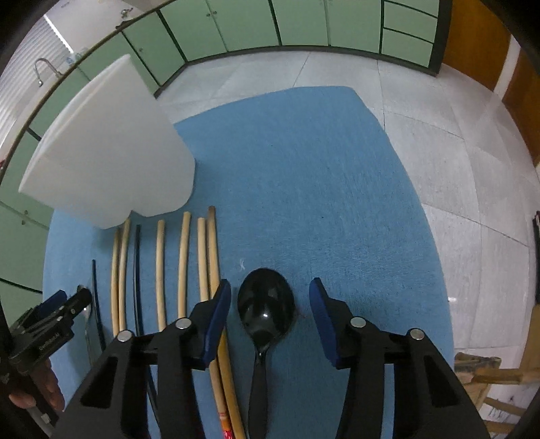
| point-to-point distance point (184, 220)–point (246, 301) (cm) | 8.5 |
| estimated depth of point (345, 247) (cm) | 13.0 |
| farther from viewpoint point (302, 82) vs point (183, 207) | point (302, 82) |
